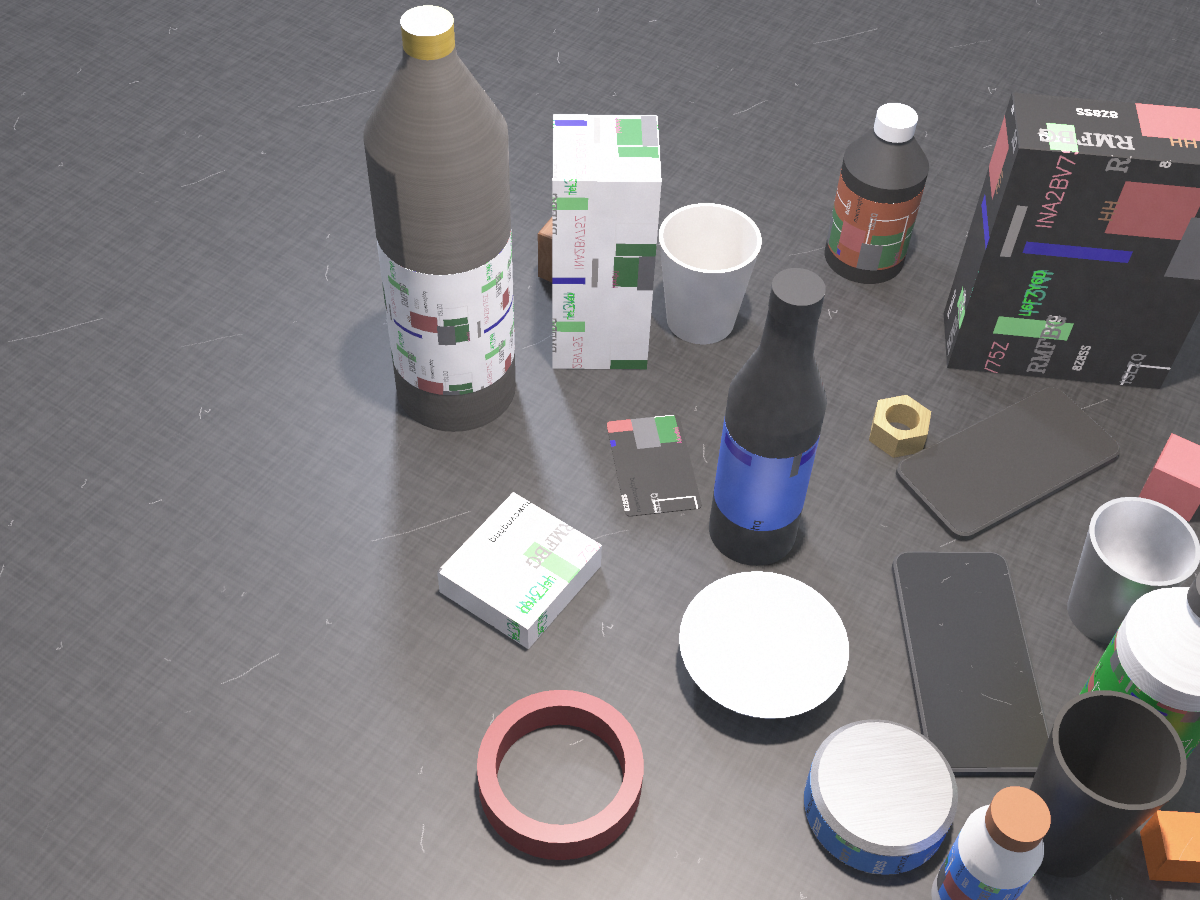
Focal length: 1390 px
Q: What's the camera's distance to the cup at (706, 246)? Roughly is fine.
A: About 106 centimeters.
Q: Would you say the box at (604, 239) lies more than 50 centimeters from where the camera is? (yes/no)
A: Yes.
Q: Not the pixel distance, the real one: how far is the cup at (706, 246) from the box at (604, 239)? Roughly is fine.
A: About 14 centimeters.
